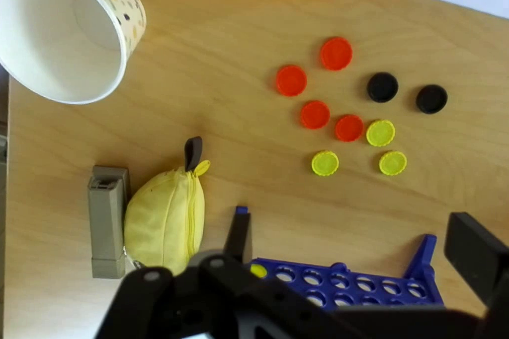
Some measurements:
The grey stapler @ 107,229 sits 420 mm from the camera.
distance from the yellow pouch @ 166,219 to the grey stapler @ 107,229 is roughly 70 mm
The length of the grey stapler @ 107,229 is about 135 mm.
